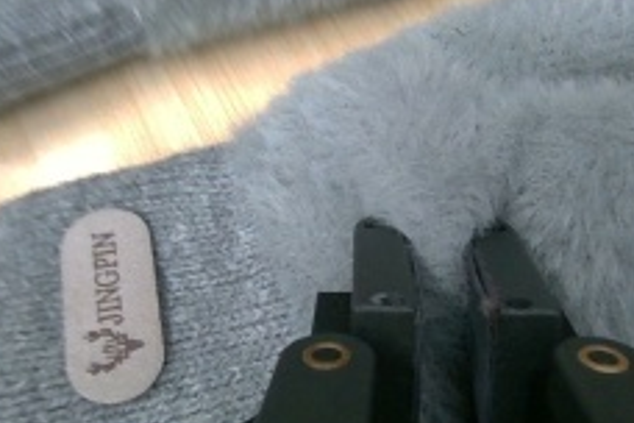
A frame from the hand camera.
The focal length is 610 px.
Can you estimate how wide the tan label actually is? (Unit: cm)
Answer: 2.0 cm
Okay, and how long is the tan label?
a: 7.5 cm
b: 1.2 cm
c: 4.1 cm
d: 2.2 cm
Answer: c
